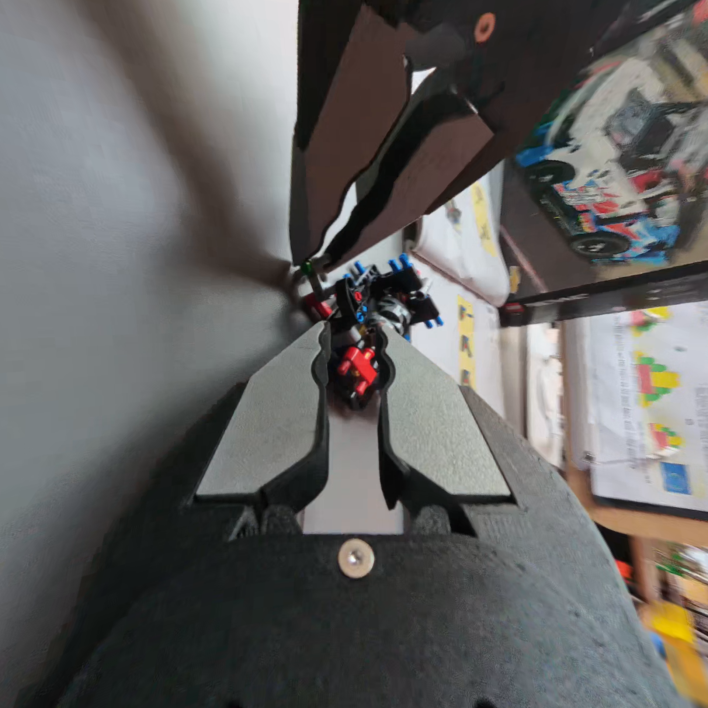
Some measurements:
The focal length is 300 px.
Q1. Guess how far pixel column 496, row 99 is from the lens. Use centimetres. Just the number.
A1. 10.4

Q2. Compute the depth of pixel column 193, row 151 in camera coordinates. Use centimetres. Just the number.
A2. 13.3

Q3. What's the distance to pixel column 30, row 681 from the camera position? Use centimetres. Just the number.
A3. 8.7

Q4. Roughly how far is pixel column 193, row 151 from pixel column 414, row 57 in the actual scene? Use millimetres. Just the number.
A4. 99

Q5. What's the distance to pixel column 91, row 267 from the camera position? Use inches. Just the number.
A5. 4.1

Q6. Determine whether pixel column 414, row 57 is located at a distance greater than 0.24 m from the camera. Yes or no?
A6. No

